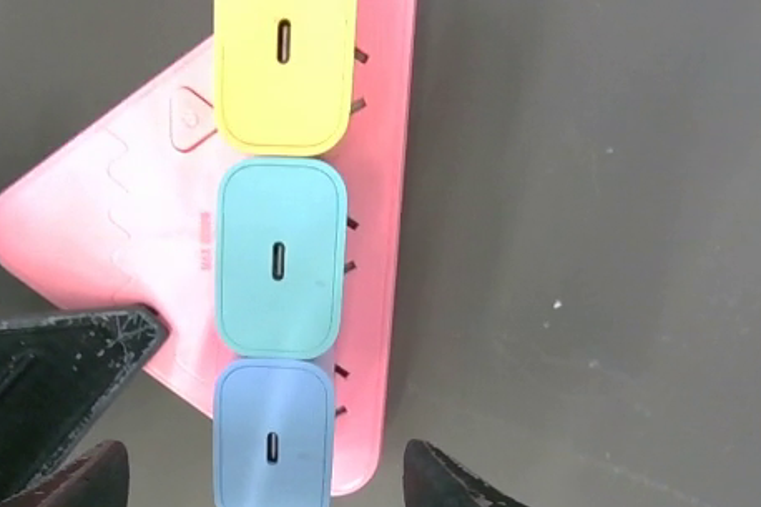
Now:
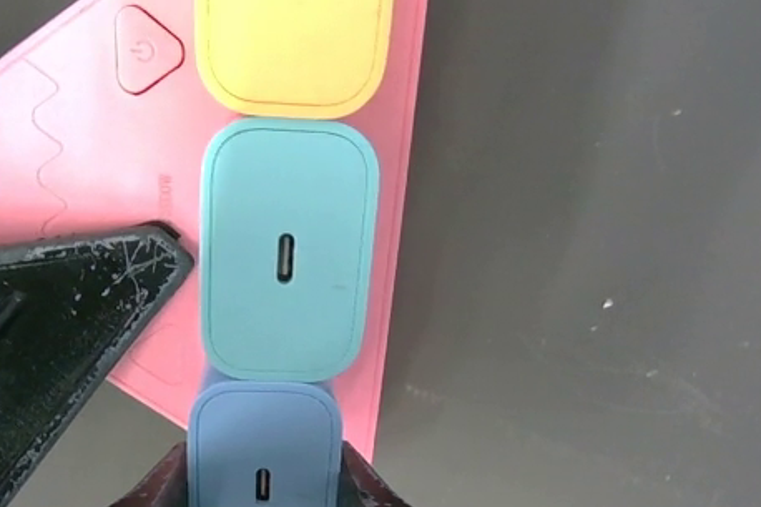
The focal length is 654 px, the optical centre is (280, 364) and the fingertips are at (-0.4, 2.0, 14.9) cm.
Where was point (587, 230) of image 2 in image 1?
[539, 244]
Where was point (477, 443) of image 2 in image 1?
[454, 429]
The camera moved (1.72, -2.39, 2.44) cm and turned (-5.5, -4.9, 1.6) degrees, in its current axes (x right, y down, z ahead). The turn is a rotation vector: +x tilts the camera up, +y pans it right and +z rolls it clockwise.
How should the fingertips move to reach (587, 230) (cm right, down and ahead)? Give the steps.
Same point in image 1: (539, 244)
Lens distortion: small
Without the rotation = (539, 244) rotated by (5.5, 4.9, -1.6) degrees = (609, 163)
Disparity in y = 163 − 230 = -67 px
Pixels from centre = 163 − 364 = -201 px
Depth = (focal length × move down − pixels from centre × move ahead) ÷ disparity = (654 × (-2.39) − (-201) × 2.44) ÷ (-67) = (-1563.06 − (-490.44)) ÷ (-67) = -1072.62 ÷ (-67) = 16.0 cm
Right of the camera = (x − centre x) × depth ÷ focal length = (587 − 280) × 16.0 ÷ 654 = 7.5 cm
Down from the camera = (y − centre y) × depth ÷ focal length = (230 − 364) × 16.0 ÷ 654 = -3.3 cm
Offset = (right, down, depth) − fingertips = (7.5, -3.3, 16.0) − (-0.4, 2.0, 14.9) = (7.9, -5.3, 1.1) cm
Would closing now pinch that exact spot? no
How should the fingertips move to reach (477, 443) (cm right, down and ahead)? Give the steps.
Same point in image 1: (454, 429)
Lens distortion: small
Without the rotation = (454, 429) rotated by (5.5, 4.9, -1.6) degrees = (515, 361)
Disparity in y = 361 − 443 = -82 px
Pixels from centre = 361 − 364 = -3 px
Depth = (focal length × move down − pixels from centre × move ahead) ÷ disparity = (654 × (-2.39) − (-3) × 2.44) ÷ (-82) = (-1563.06 − (-7.32)) ÷ (-82) = -1555.74 ÷ (-82) = 19.0 cm
Right of the camera = (x − centre x) × depth ÷ focal length = (477 − 280) × 19.0 ÷ 654 = 5.7 cm
Down from the camera = (y − centre y) × depth ÷ focal length = (443 − 364) × 19.0 ÷ 654 = 2.3 cm
Offset = (right, down, depth) − fingertips = (5.7, 2.3, 19.0) − (-0.4, 2.0, 14.9) = (6.1, 0.3, 4.1) cm
Would closing now pinch that exact spot? no
